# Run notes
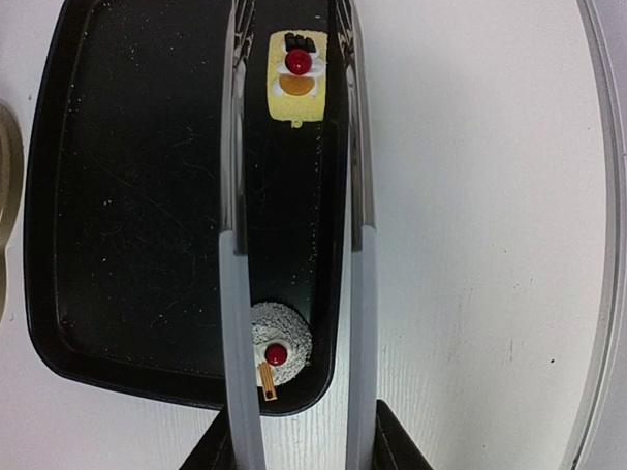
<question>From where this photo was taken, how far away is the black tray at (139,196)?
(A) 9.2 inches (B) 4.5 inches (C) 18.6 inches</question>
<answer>(A) 9.2 inches</answer>
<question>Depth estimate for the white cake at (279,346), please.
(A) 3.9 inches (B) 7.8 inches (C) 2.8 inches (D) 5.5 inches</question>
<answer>(B) 7.8 inches</answer>
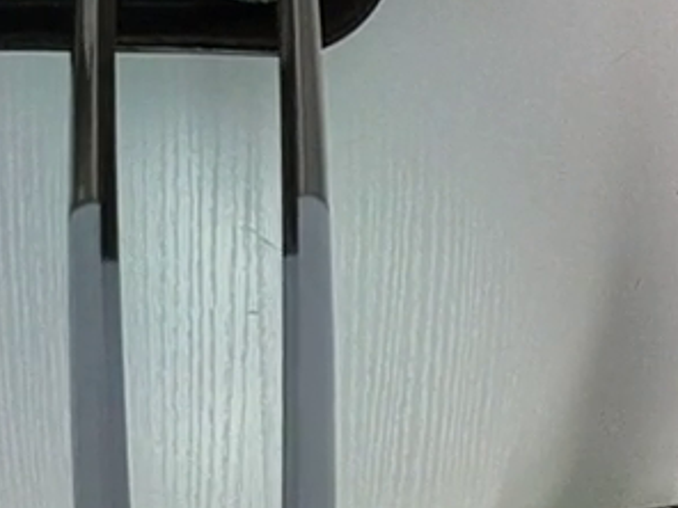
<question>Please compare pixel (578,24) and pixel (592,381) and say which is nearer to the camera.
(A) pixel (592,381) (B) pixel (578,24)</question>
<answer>(B) pixel (578,24)</answer>
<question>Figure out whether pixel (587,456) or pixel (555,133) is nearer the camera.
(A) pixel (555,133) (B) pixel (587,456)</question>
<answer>(A) pixel (555,133)</answer>
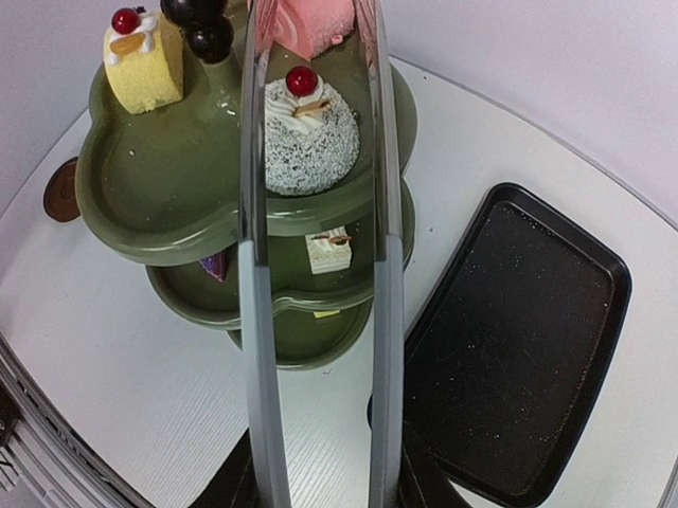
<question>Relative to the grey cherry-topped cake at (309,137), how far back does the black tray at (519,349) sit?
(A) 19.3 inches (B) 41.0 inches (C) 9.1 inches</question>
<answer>(C) 9.1 inches</answer>
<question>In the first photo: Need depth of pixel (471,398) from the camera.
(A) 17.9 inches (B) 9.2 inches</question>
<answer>(B) 9.2 inches</answer>
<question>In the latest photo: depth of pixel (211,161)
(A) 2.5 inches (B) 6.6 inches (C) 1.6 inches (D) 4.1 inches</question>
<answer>(B) 6.6 inches</answer>
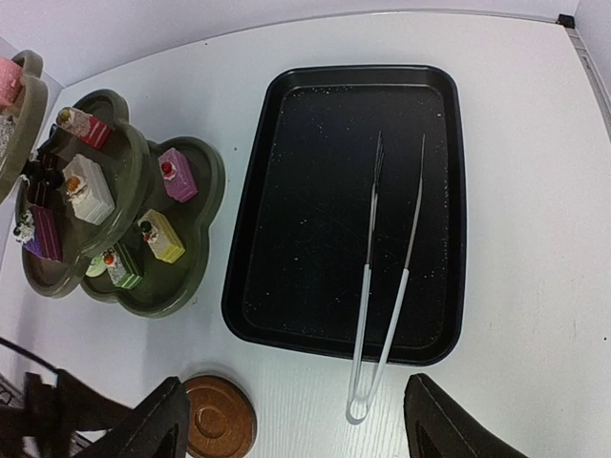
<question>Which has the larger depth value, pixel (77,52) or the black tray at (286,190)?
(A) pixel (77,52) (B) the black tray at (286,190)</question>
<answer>(A) pixel (77,52)</answer>
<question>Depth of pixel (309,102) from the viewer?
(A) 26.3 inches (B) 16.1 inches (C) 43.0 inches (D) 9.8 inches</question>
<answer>(B) 16.1 inches</answer>
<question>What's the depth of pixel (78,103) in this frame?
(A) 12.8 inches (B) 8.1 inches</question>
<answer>(A) 12.8 inches</answer>
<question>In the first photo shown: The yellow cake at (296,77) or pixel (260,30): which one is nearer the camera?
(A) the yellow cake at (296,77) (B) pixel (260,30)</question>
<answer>(A) the yellow cake at (296,77)</answer>
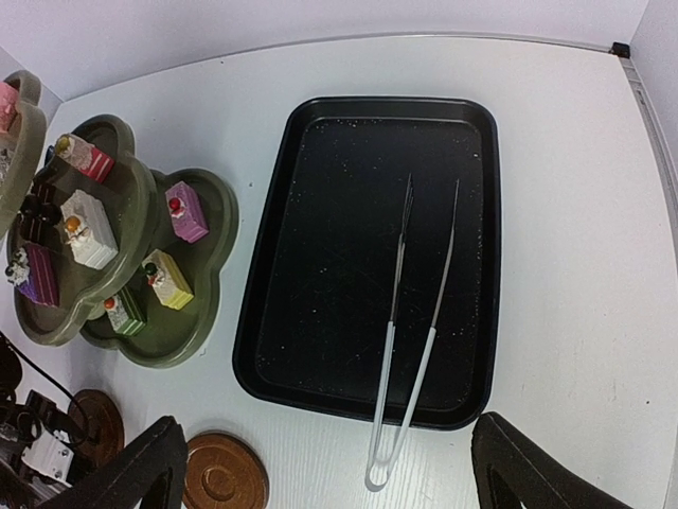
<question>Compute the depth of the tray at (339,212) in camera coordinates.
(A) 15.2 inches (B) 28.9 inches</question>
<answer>(A) 15.2 inches</answer>
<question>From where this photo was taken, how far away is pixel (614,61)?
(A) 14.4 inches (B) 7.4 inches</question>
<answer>(A) 14.4 inches</answer>
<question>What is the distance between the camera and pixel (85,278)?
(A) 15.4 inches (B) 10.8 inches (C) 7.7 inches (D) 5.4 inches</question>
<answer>(B) 10.8 inches</answer>
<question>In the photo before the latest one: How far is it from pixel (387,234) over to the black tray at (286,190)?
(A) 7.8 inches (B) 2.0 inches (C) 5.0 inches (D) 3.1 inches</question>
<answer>(C) 5.0 inches</answer>
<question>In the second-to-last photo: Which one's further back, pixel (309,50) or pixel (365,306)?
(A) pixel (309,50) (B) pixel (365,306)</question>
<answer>(A) pixel (309,50)</answer>
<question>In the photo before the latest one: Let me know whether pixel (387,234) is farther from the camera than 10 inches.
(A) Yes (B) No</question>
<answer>(A) Yes</answer>
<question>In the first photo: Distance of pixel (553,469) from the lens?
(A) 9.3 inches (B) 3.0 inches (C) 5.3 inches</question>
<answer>(A) 9.3 inches</answer>
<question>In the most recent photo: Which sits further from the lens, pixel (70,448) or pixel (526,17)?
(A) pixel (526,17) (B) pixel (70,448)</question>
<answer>(A) pixel (526,17)</answer>
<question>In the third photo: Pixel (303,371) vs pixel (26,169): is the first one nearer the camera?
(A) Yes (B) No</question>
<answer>(A) Yes</answer>
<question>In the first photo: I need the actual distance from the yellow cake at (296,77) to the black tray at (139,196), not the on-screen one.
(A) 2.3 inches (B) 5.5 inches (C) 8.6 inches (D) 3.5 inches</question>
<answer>(B) 5.5 inches</answer>
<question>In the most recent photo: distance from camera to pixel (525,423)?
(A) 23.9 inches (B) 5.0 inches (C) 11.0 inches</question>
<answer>(C) 11.0 inches</answer>
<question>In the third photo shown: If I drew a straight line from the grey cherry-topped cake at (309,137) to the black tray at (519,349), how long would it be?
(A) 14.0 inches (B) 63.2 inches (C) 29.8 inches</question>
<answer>(A) 14.0 inches</answer>
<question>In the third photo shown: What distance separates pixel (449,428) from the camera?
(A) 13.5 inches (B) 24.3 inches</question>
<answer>(A) 13.5 inches</answer>
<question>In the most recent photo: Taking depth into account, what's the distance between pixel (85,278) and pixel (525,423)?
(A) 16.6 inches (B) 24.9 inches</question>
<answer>(A) 16.6 inches</answer>
